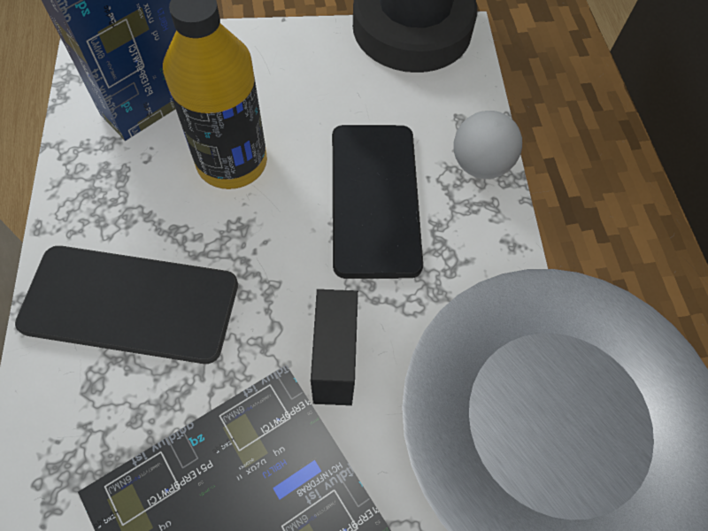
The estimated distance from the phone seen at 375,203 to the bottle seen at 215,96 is sixteen centimetres.
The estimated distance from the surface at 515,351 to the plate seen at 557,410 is five centimetres.
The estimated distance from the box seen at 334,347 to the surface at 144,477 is fifteen centimetres.
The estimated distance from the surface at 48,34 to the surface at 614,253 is one hundred forty-four centimetres.
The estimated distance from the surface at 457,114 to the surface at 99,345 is thirty-six centimetres.
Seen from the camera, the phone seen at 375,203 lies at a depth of fifty-one centimetres.
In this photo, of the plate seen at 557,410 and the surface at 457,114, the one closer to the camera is the plate seen at 557,410.
